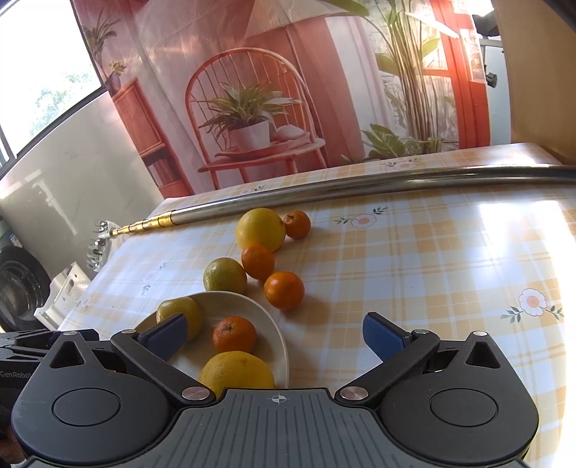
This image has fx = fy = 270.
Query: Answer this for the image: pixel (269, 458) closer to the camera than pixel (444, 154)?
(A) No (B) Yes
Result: B
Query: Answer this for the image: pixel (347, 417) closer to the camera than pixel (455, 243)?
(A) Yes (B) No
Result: A
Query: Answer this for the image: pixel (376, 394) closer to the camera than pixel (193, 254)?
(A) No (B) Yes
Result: B
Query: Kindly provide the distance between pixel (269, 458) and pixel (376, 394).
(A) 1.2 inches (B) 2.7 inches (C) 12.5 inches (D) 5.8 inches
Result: A
